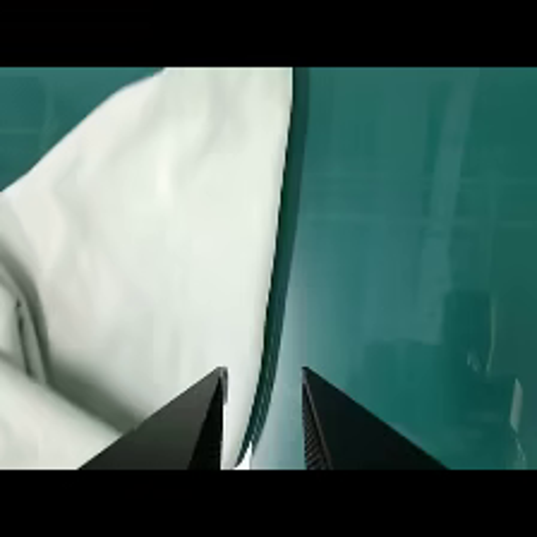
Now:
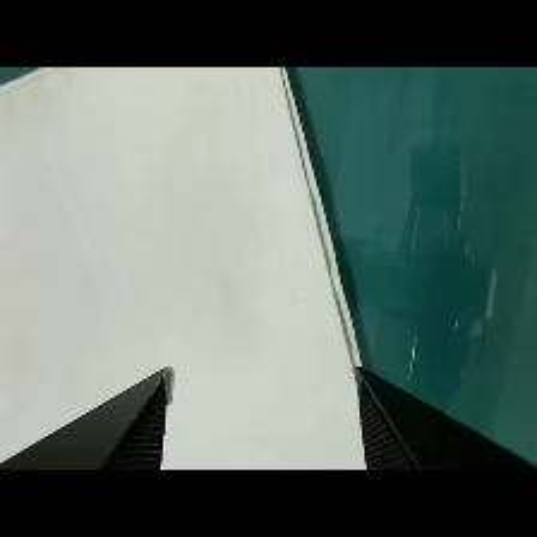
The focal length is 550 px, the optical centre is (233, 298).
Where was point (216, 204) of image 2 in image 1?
hidden
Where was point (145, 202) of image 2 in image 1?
[150, 400]
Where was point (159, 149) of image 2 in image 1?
[164, 355]
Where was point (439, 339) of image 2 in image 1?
out of view
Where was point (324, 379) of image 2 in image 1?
out of view
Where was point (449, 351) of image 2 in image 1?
out of view
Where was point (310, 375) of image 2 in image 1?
out of view
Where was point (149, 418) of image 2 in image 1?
on the gripper
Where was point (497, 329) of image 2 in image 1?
out of view
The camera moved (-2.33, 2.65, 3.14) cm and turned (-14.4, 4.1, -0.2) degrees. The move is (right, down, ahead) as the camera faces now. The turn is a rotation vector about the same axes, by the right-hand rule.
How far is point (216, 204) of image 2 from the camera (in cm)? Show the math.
Same point in image 1: hidden, so can't triangulate
Depth by eye ≈ 25.4 cm
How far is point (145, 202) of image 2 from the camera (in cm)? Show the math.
Same point in image 1: (150, 400)
Lens distortion: small
Without the rotation = (150, 400) rotated by (14.4, -4.1, 0.2) degrees = (110, 261)
Parallax in y = 261 − 202 = 59 px
Pixels from centre = 261 − 298 = -37 px
Depth = (focal length × move down − pixels from centre × move ahead) / parallax = (550 × 2.65 − (-37) × 3.14) / 59 = (1457.5 − (-116.18)) / 59 = 1573.68 / 59 = 26.7 cm
